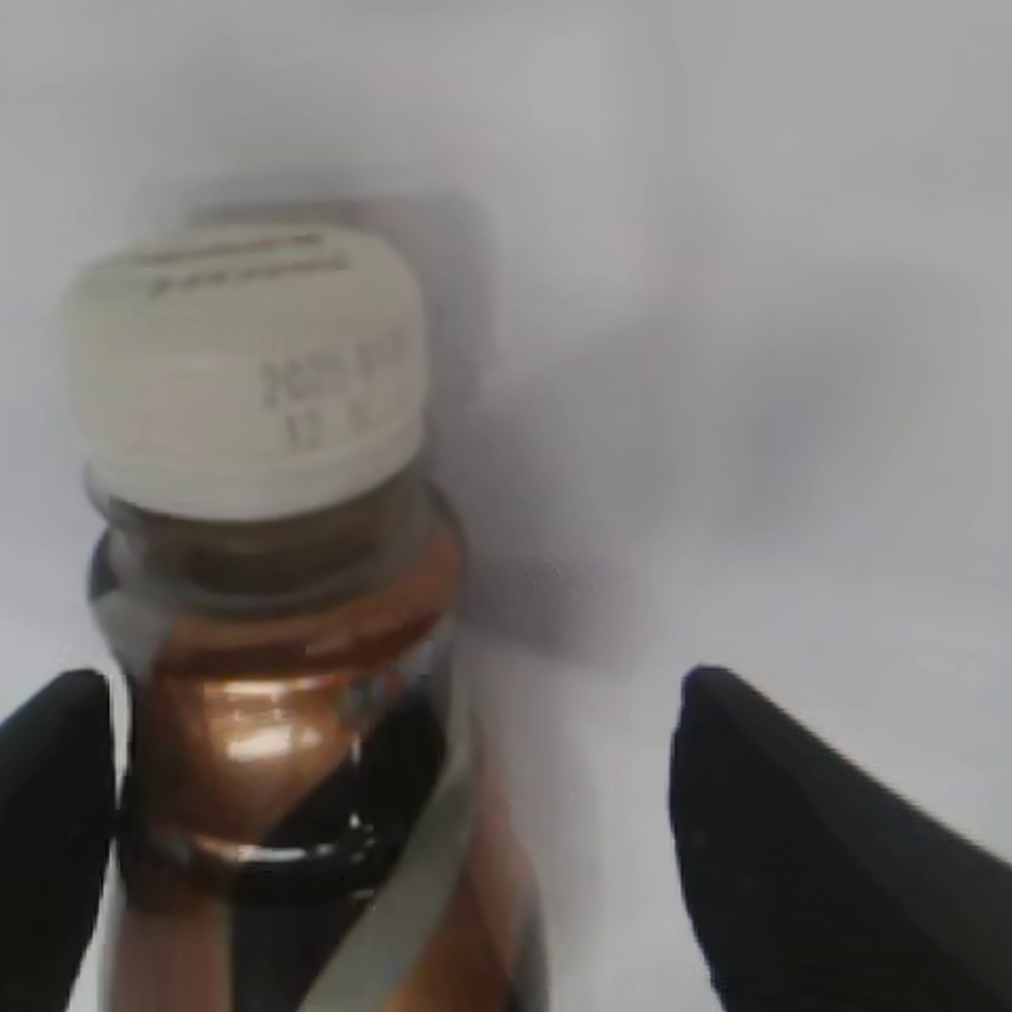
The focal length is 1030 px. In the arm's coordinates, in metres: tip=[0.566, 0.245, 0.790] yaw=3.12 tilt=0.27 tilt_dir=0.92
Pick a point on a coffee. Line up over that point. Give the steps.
Coffee: at (279, 698)
Spot straight below the gripper: (395, 746)
Gap right in the picture ≈ -0.009 m
Gap up in the picture ≈ 0.022 m
Picture right, in the arm's axes = (cos(yaw), sin(yaw)) = (cos(3.12), sin(3.12)) = (-1.000, 0.022)
Picture up, in the arm's axes = (-sin(yaw), cos(yaw)) = (-0.022, -1.000)
Move = gap right × picture right + gap up × picture up = -0.009 × (-1.000, 0.022) + 0.022 × (-0.022, -1.000) = (0.009, -0.022) m
Goal = tip + move = (0.566, 0.245) + (0.009, -0.022) = (0.575, 0.223) m
Distance to move = √(0.009² + (-0.022)²) = 0.024 m
Lined up before the move (within 0.02 m)? 0.024 ≥ 0.02, so no
